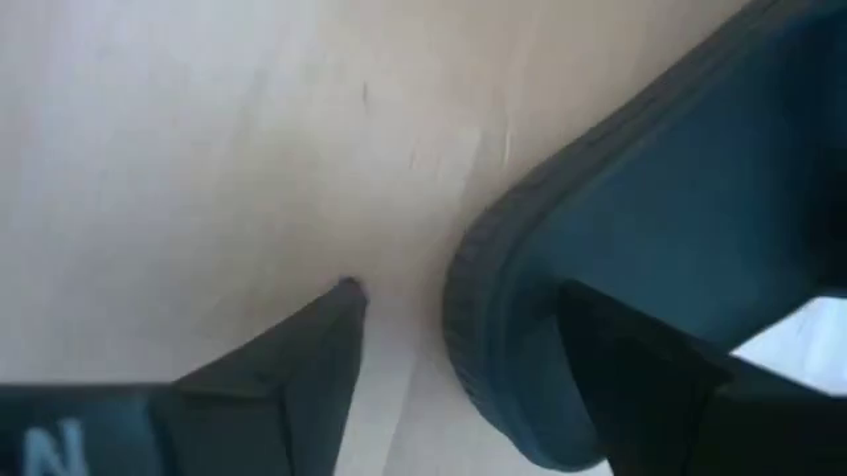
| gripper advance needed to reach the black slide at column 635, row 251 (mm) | 25 |
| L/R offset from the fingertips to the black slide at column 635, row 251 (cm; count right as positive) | +5 |
